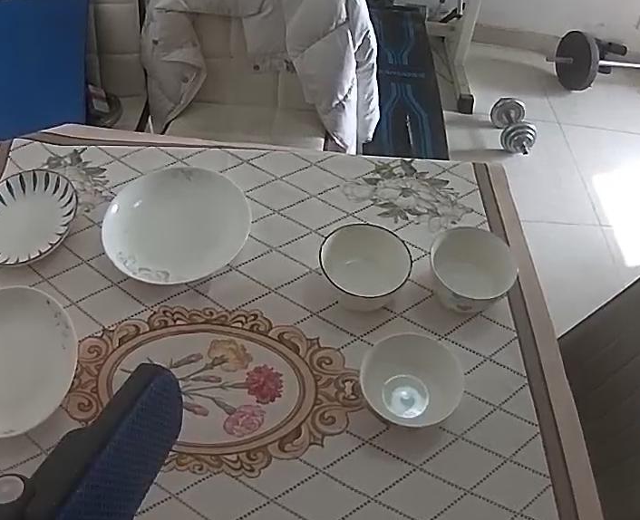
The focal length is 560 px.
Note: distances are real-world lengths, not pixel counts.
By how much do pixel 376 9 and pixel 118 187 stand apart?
69.39 inches

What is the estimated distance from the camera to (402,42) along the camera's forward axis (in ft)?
6.841

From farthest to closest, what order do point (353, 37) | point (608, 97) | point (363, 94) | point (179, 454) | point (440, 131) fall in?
1. point (608, 97)
2. point (440, 131)
3. point (363, 94)
4. point (353, 37)
5. point (179, 454)

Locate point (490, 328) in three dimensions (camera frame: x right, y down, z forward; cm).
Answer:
(22.0, 9.2, 70.0)

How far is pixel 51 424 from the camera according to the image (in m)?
0.588

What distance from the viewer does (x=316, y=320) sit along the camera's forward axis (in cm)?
69.8

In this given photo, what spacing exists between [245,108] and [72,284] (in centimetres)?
83.7

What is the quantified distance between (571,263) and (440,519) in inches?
54.18

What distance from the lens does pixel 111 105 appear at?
1391mm

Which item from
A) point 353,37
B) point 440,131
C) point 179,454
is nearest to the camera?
point 179,454

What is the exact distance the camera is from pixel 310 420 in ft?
2.022

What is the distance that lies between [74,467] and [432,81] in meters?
2.065

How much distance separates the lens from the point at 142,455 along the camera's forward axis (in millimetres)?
107

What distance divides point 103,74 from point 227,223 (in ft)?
2.894

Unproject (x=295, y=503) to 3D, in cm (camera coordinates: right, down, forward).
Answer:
(-3.4, 25.9, 55.6)

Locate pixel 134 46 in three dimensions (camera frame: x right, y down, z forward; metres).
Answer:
(-0.503, -0.540, 1.333)

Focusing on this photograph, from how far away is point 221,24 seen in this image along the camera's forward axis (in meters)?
1.252

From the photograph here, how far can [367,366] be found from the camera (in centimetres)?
61.1

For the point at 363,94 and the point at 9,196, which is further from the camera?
the point at 363,94

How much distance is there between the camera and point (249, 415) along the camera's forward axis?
61.7 centimetres

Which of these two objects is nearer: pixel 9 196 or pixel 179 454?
pixel 179 454

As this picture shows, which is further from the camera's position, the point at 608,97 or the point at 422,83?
the point at 608,97

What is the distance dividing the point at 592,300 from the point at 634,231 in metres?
0.412
